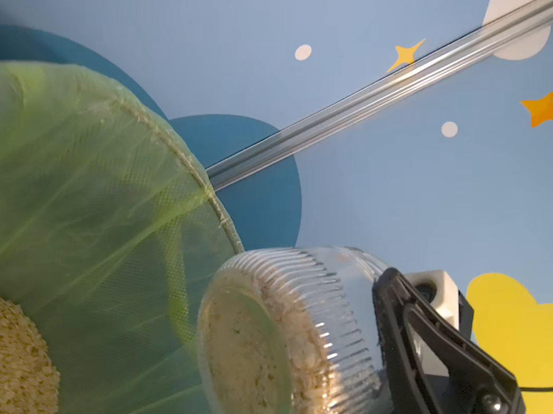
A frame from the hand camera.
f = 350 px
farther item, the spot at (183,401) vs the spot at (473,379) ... The spot at (183,401).
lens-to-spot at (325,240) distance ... 59 centimetres.
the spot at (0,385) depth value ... 32 centimetres.
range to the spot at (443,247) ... 55 centimetres.
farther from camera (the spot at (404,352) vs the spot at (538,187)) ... The spot at (538,187).
